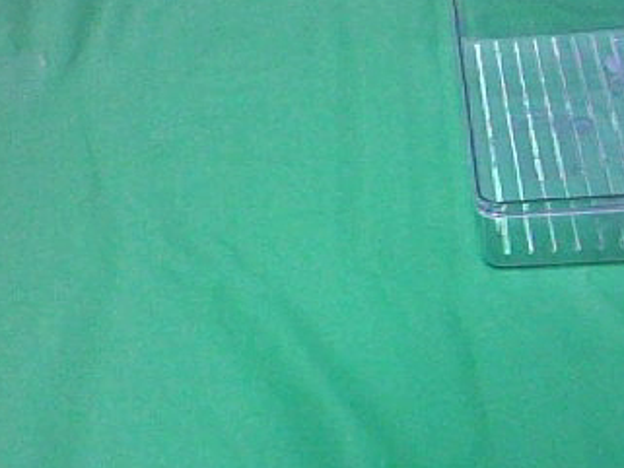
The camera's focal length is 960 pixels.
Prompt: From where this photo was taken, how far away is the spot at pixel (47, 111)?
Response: Roughly 0.561 m.

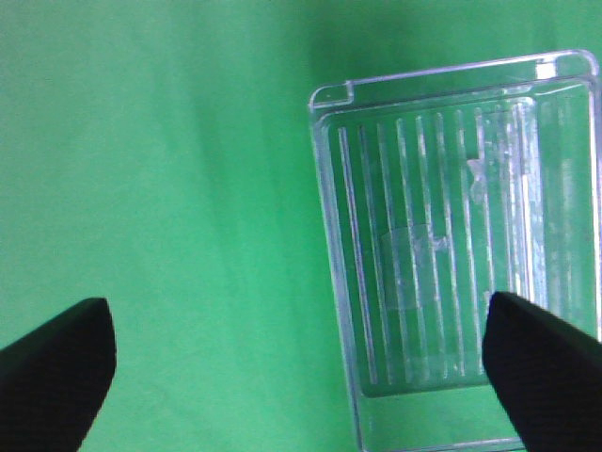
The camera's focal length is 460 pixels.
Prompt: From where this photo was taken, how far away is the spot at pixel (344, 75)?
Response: Roughly 0.263 m.

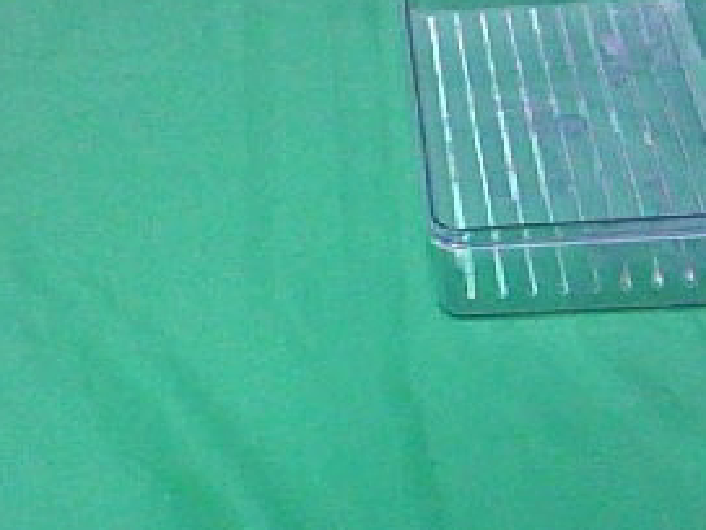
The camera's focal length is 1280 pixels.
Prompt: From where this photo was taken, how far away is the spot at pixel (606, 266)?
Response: Roughly 0.468 m.

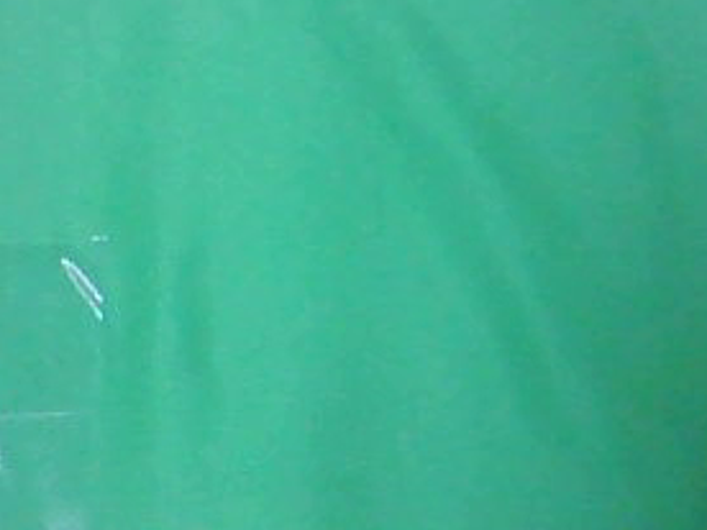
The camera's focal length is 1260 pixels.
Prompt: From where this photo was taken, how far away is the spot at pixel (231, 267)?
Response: Roughly 0.426 m.

